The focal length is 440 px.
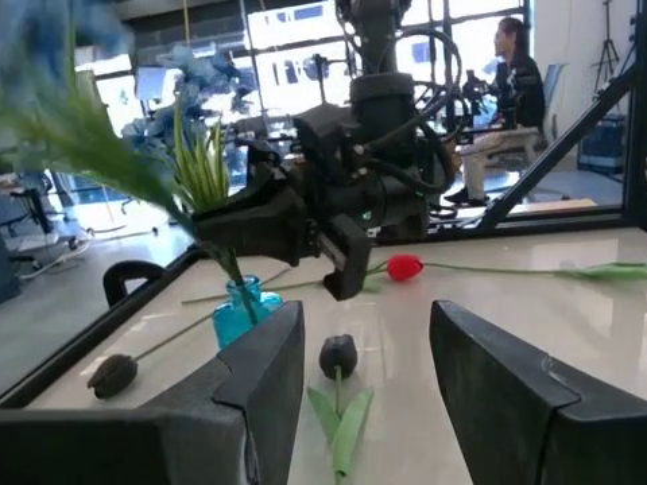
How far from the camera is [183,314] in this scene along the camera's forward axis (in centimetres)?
58.8

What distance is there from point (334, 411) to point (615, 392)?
12.96 inches

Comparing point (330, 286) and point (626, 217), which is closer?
point (330, 286)

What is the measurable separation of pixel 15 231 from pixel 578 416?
478.8 centimetres

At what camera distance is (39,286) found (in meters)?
3.358

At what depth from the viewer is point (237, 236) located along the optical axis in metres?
0.323

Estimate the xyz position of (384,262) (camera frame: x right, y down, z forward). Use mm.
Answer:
(92, 29, 658)

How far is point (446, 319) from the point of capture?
0.307ft

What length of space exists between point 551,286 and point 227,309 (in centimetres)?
38.8

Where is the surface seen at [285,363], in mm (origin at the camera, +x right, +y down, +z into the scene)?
(-7, 22, 80)

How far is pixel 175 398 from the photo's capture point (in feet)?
0.201

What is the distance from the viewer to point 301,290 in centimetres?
61.3

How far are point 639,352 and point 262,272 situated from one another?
49.4cm

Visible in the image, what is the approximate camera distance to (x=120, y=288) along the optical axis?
69.3 centimetres

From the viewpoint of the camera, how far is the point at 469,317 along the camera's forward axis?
0.094 m

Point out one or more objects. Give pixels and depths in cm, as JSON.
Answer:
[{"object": "dark bud", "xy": [339, 356], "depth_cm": 39.7}]

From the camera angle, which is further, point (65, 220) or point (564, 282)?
point (65, 220)
